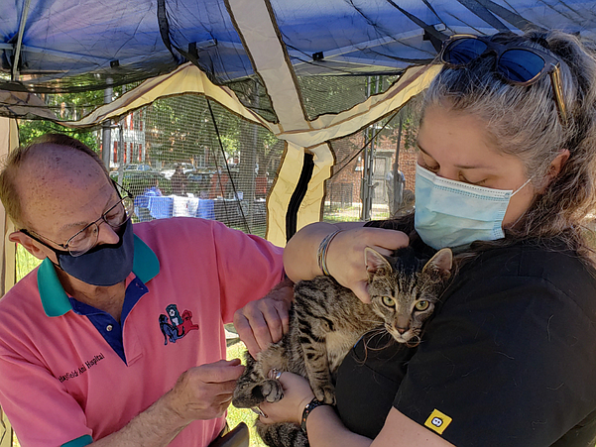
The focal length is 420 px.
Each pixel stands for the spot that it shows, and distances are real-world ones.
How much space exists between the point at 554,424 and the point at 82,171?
2.36 meters

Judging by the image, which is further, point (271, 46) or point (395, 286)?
point (271, 46)

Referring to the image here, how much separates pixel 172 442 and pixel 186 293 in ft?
2.70

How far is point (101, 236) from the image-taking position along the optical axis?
7.66ft

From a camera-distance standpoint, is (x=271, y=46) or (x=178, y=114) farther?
(x=178, y=114)

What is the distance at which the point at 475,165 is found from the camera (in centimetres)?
135

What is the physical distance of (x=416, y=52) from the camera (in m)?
4.37

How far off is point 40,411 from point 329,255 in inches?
61.0

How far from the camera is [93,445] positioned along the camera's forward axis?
6.44ft

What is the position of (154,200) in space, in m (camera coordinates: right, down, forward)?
(-1.82, -0.29, 5.36)

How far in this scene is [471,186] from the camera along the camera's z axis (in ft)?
4.65

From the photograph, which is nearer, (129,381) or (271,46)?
(129,381)

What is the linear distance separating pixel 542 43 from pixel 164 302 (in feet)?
7.24

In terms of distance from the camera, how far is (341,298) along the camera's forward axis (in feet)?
6.93

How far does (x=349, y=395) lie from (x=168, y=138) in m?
4.55

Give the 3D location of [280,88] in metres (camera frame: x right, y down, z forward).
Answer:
(-0.16, -1.23, 3.86)

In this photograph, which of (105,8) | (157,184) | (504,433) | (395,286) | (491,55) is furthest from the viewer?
(157,184)

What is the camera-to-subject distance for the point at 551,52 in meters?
1.36

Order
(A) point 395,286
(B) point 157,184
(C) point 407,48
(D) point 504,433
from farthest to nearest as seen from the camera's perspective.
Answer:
(B) point 157,184
(C) point 407,48
(A) point 395,286
(D) point 504,433

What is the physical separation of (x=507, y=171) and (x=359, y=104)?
340cm

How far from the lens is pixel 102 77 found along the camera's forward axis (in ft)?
13.1

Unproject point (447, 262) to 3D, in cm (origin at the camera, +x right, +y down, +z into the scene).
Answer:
(56, 14, 158)

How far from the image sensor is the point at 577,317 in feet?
3.57
